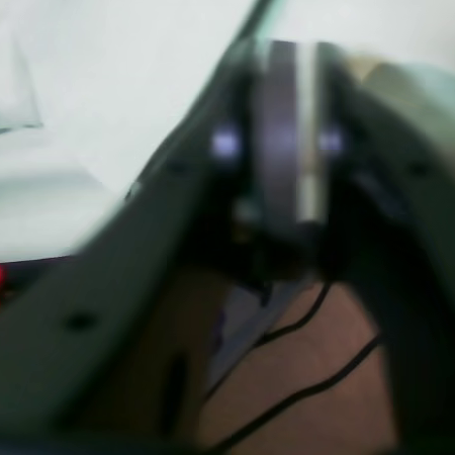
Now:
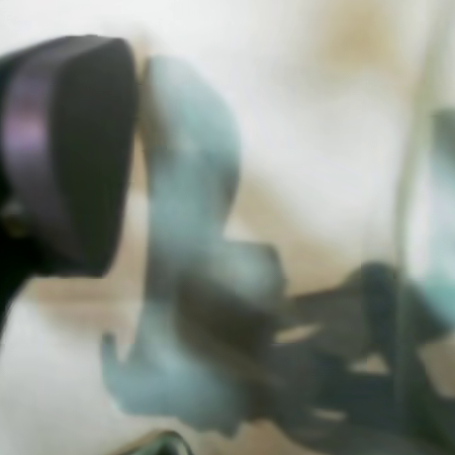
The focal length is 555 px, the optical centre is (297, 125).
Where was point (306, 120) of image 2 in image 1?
out of view
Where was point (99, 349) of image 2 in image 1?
out of view
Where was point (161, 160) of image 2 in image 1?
out of view
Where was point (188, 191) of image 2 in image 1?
out of view
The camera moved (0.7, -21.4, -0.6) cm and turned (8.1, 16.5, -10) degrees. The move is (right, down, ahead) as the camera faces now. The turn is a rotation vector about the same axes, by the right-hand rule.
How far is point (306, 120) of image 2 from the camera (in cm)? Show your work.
Match in image 1: out of view, so can't triangulate
Depth ≈ 10.8 cm
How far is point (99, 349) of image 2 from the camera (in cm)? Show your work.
Match in image 1: out of view, so can't triangulate
Depth ≈ 12.5 cm
